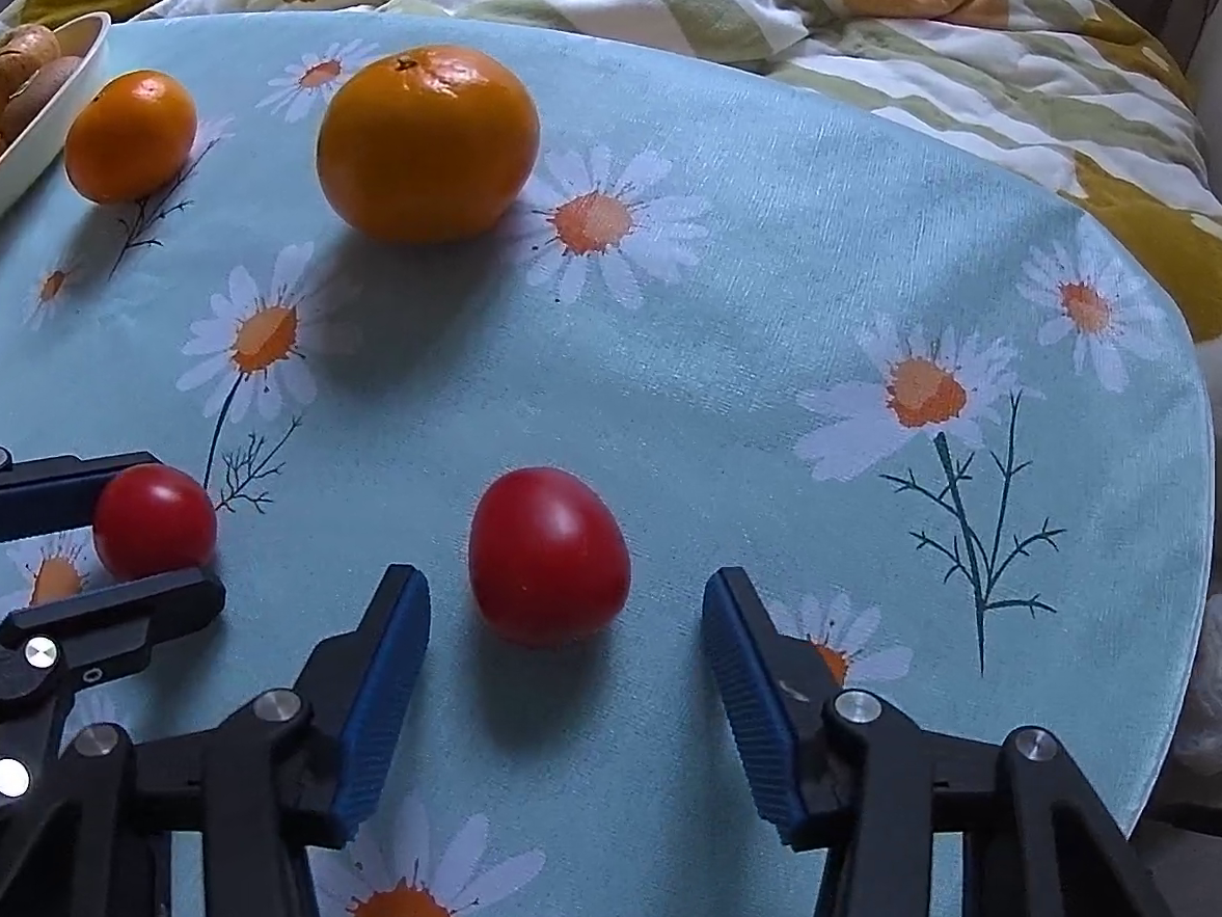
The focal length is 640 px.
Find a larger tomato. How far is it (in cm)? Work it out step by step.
Location: (547, 556)
Opposite edges: (541, 466), (556, 644)
Size in pixels = √((556 - 541)² + (644 - 466)²) = 179 px
Physical size ≈ 3.3 cm
Distance from the camera = focal length · physical size / size in pixels = 640 · 3.3 / 179 = 11.8 cm
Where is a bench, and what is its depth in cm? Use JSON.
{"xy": [768, 296], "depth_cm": 15.3}
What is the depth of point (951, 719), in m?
0.106
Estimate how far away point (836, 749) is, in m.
0.071
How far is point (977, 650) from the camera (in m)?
0.111
